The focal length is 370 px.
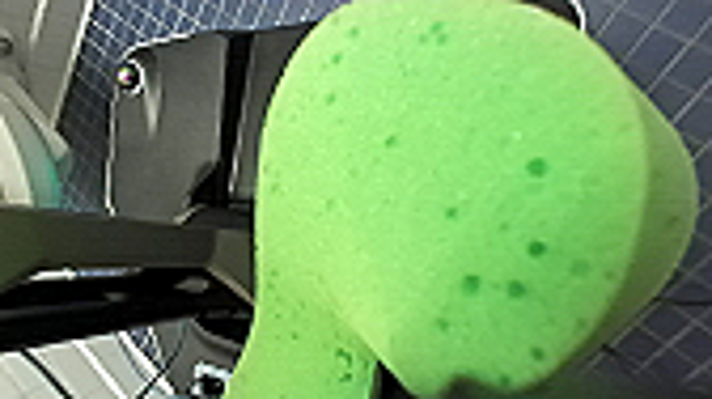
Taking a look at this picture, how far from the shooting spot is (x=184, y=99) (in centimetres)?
53.0

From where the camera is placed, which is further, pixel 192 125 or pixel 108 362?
pixel 108 362

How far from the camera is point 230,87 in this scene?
0.51 meters

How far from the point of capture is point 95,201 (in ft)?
3.53

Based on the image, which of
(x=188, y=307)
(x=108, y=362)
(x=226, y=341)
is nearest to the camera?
(x=188, y=307)

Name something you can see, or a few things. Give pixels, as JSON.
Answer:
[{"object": "bright green sponge", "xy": [455, 201]}]

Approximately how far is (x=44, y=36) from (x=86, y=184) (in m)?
0.40

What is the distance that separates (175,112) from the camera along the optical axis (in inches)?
21.09

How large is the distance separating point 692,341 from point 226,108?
0.78m

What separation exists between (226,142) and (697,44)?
65.9 cm

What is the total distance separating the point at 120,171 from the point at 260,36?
0.31 m

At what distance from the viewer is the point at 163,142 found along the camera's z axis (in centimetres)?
54.6

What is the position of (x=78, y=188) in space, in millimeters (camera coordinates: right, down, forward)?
(-800, -42, 1100)

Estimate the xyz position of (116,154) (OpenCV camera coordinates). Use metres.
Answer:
(-0.365, -0.076, 0.586)

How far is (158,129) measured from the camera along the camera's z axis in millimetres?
549

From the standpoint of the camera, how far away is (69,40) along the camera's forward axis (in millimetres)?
990

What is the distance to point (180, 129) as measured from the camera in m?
0.53
